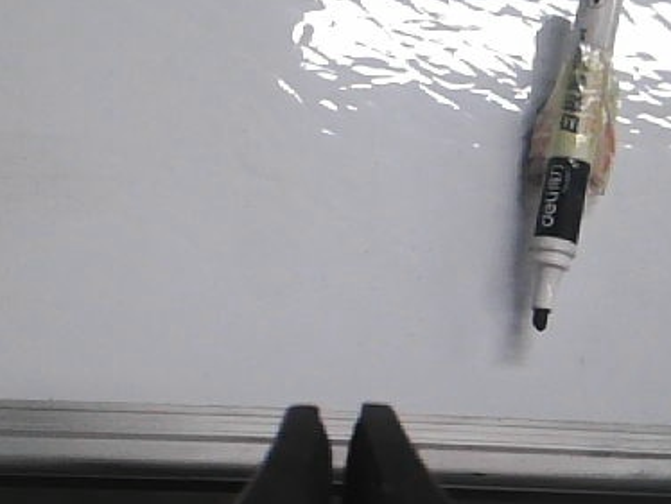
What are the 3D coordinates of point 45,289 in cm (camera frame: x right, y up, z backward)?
(-9.1, -1.2, -28.1)

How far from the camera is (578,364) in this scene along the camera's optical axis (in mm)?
300

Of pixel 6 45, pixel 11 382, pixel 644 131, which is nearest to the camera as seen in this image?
pixel 11 382

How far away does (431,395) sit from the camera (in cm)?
29.0

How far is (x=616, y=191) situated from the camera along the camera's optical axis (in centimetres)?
31.7

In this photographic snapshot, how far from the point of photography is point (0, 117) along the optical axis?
29.3 cm

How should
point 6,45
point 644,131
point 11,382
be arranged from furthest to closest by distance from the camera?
point 644,131
point 6,45
point 11,382

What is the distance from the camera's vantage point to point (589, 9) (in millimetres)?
302

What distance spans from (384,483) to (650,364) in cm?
23.6

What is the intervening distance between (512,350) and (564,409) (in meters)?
0.025

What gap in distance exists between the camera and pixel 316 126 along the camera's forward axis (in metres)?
0.307

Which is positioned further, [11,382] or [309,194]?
[309,194]

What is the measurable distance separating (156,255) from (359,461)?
0.659ft

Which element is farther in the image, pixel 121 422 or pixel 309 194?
pixel 309 194

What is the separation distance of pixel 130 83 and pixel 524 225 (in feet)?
0.476

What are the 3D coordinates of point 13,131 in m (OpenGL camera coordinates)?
(-0.106, 0.040, -0.292)

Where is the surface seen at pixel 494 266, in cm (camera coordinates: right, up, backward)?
(5.5, -0.5, -30.4)

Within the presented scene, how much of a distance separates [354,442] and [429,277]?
0.647 ft

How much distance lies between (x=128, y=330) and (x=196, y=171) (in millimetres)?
57

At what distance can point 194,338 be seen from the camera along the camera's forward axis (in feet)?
0.932

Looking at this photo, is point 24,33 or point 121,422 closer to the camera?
point 121,422

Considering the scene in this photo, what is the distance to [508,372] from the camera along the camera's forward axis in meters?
0.296

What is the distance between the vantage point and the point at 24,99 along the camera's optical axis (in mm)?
295
